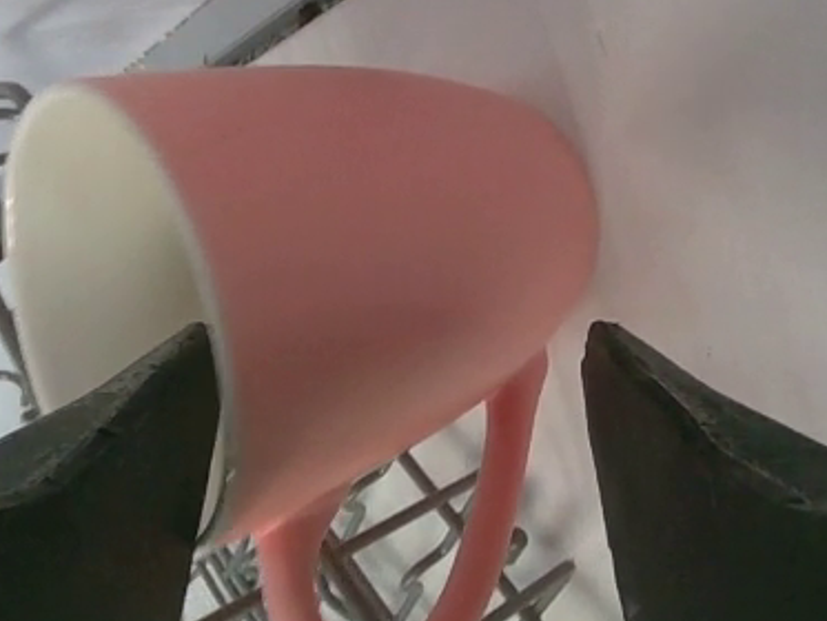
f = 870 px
What about the dish rack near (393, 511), within 30 centimetres of the jaw tips?
[a] No [b] Yes
[b] Yes
does the pink cup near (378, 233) fall within 1 centimetre of gripper tips
[a] No [b] Yes
[a] No
